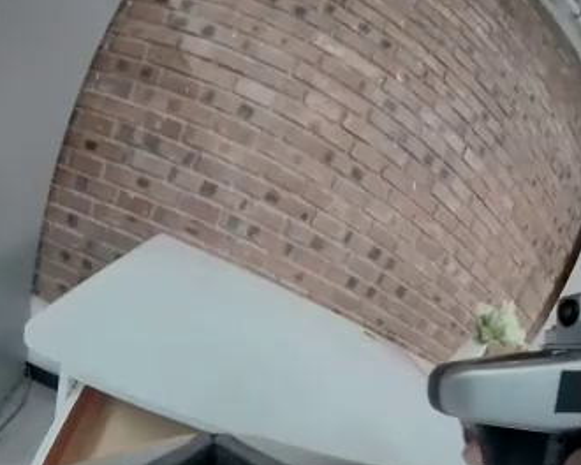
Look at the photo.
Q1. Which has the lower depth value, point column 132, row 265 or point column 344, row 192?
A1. point column 132, row 265

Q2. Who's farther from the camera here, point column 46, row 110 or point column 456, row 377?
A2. point column 46, row 110

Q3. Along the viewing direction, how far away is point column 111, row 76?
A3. ~24.5 in

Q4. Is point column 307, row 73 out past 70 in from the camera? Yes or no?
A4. no

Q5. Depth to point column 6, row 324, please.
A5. ~17.5 in

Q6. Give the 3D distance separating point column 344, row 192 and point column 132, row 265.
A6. ~24.7 in

